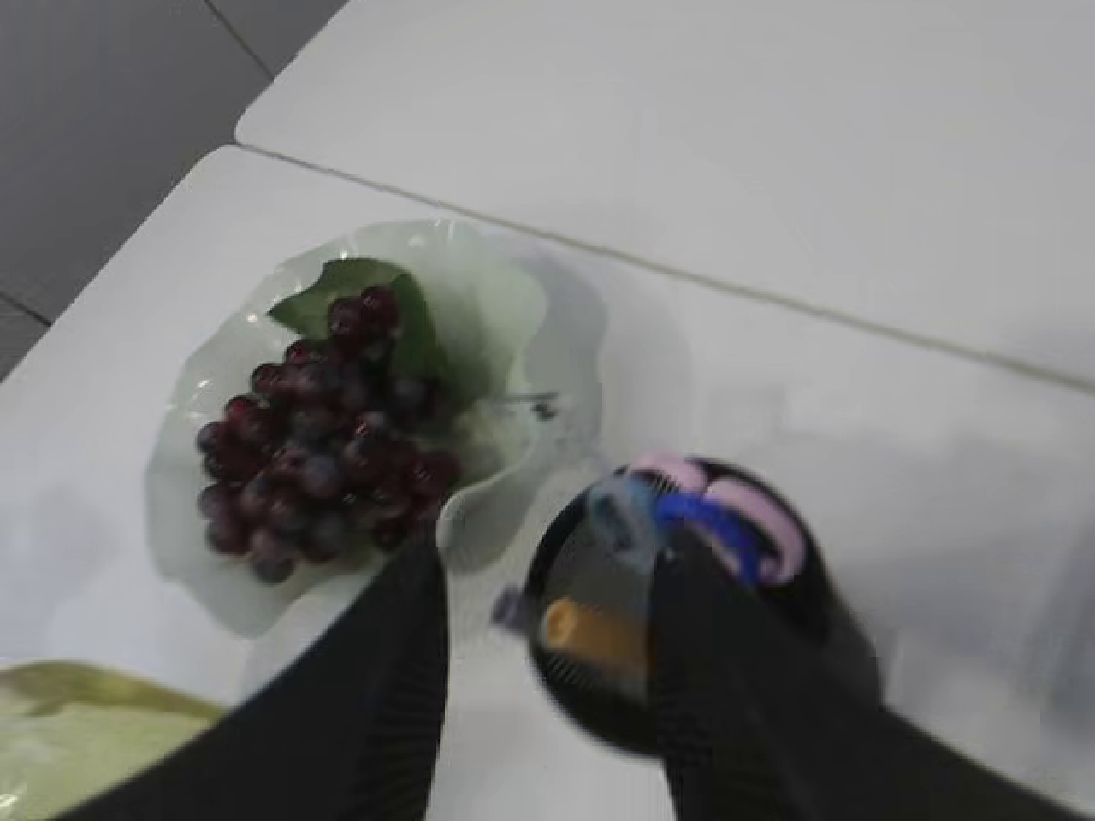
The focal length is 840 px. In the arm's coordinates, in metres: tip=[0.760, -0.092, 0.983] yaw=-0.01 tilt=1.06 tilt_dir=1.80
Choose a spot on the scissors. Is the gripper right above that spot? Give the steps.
Scissors: at (719, 515)
Where the gripper would land: (775, 767)
Gap right in the picture ≈ 0.013 m (measured in the arm's xy plane; from this camera angle, the point appears left of the landing spot)
Gap up in the picture ≈ 0.039 m
Picture right, in the arm's axes = (cos(yaw), sin(yaw)) = (cos(-0.01), sin(-0.01)) = (1.000, -0.010)
Picture up, in the arm's axes = (-sin(yaw), cos(yaw)) = (0.010, 1.000)
Move = gap right · picture right + gap up · picture up = 0.013 · (1.000, -0.010) + 0.039 · (0.010, 1.000) = (0.013, 0.039) m
New position = tip + move = (0.760, -0.092) + (0.013, 0.039) = (0.773, -0.053) m
Length of the move = √(0.013² + 0.039²) = 0.041 m
Lined up (within 0.02 m)? 0.041 ≥ 0.02, so no
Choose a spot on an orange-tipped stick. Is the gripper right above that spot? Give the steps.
Orange-tipped stick: at (591, 631)
Where the gripper would land: (775, 767)
Gap right in the picture ≈ -0.023 m
Gap up in the picture ≈ 0.016 m
Picture right, in the arm's axes = (cos(yaw), sin(yaw)) = (cos(-0.01), sin(-0.01)) = (1.000, -0.010)
Picture up, in the arm's axes = (-sin(yaw), cos(yaw)) = (0.010, 1.000)
Move = gap right · picture right + gap up · picture up = -0.023 · (1.000, -0.010) + 0.016 · (0.010, 1.000) = (-0.023, 0.016) m
New position = tip + move = (0.760, -0.092) + (-0.023, 0.016) = (0.737, -0.076) m
Length of the move = √((-0.023)² + 0.016²) = 0.028 m
Lined up (within 0.02 m)? 0.028 ≥ 0.02, so no
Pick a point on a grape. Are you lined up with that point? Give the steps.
Grape: at (327, 452)
Where the gripper would land: (775, 767)
Gap right in the picture ≈ -0.160 m
Gap up in the picture ≈ 0.127 m
Picture right, in the arm's axes = (cos(yaw), sin(yaw)) = (cos(-0.01), sin(-0.01)) = (1.000, -0.010)
Picture up, in the arm's axes = (-sin(yaw), cos(yaw)) = (0.010, 1.000)
Move = gap right · picture right + gap up · picture up = -0.160 · (1.000, -0.010) + 0.127 · (0.010, 1.000) = (-0.159, 0.129) m
New position = tip + move = (0.760, -0.092) + (-0.159, 0.129) = (0.601, 0.037) m
Length of the move = √((-0.159)² + 0.129²) = 0.205 m
Lined up (within 0.02 m)? 0.205 ≥ 0.02, so no
